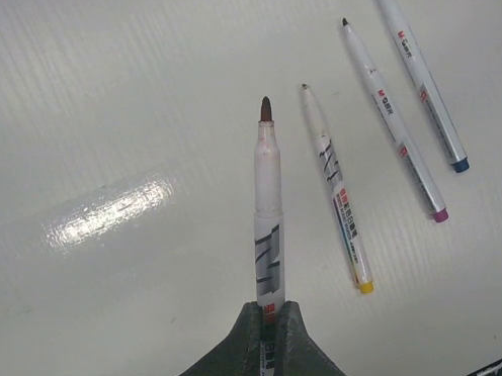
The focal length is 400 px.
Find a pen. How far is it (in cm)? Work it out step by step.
Position in the image: (372, 78)
Opposite edges: (343, 22), (443, 220)
Apparent size = sqrt((443 - 343)**2 + (220 - 22)**2) = 222 px
Real size ~ 13.0 cm
Depth = focal length * real size / apparent size = 400 * 13.0 / 222 = 23.4 cm
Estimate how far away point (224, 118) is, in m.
0.22
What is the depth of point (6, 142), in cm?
20.5
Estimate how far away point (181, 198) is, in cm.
22.4
